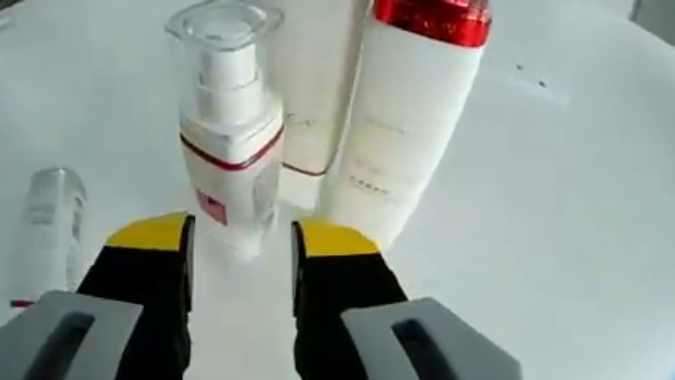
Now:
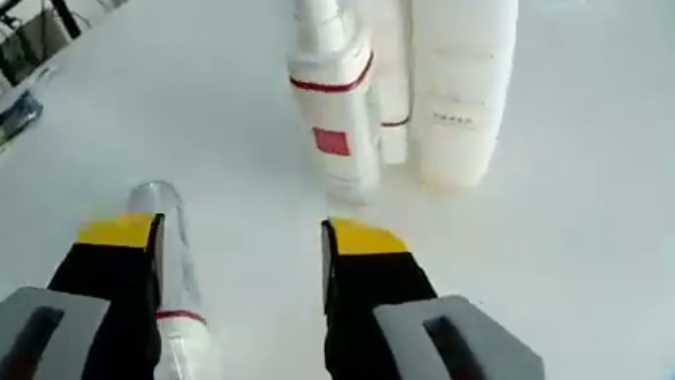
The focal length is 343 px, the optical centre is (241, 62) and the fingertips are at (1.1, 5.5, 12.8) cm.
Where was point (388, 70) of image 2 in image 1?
[315, 122]
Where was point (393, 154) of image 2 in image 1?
[303, 200]
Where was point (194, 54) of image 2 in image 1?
[137, 46]
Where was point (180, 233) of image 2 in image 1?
[73, 227]
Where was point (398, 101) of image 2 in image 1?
[319, 154]
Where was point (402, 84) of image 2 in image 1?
[327, 140]
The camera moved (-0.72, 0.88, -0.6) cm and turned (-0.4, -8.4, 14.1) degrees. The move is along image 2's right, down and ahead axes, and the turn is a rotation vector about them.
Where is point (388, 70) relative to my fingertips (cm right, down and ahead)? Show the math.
Same point in image 1: (315, 122)
Lens distortion: small
Corrected for the turn = (315, 122) rotated by (0.4, 8.4, -14.1) degrees = (382, 95)
Disparity in y = 95 - 70 = 25 px
Pixels from centre = 95 - 62 = 33 px
Depth = (focal length × move down - pixels from centre × move ahead) / disparity = (343 × 0.88 - 33 × (-0.6)) / 25 = (301.84 - (-19.8)) / 25 = 321.64 / 25 = 12.9 cm
Right of the camera ≈ 5.9 cm
Down from the camera ≈ 0.3 cm
Offset = (right, down, depth) - fingertips = (5.9, 0.3, 12.9) - (1.1, 5.5, 12.8) = (4.8, -5.2, 0.1) cm
Between the fingers? no
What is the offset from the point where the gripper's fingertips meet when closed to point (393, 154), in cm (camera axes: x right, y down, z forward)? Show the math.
Same point in image 1: (303, 200)
Lens distortion: large, but it mostly cancels out here
Corrected for the turn = (303, 200) rotated by (0.4, 8.4, -14.1) degrees = (390, 177)
Disparity in y = 177 - 154 = 23 px
Pixels from centre = 177 - 62 = 115 px
Depth = (focal length × move down - pixels from centre × move ahead) / disparity = (343 × 0.88 - 115 × (-0.6)) / 23 = (301.84 - (-69)) / 23 = 370.84 / 23 = 16.1 cm
Right of the camera ≈ 7.9 cm
Down from the camera ≈ 4.8 cm
Offset = (right, down, depth) - fingertips = (7.9, 4.8, 16.1) - (1.1, 5.5, 12.8) = (6.8, -0.7, 3.3) cm
Between the fingers? no
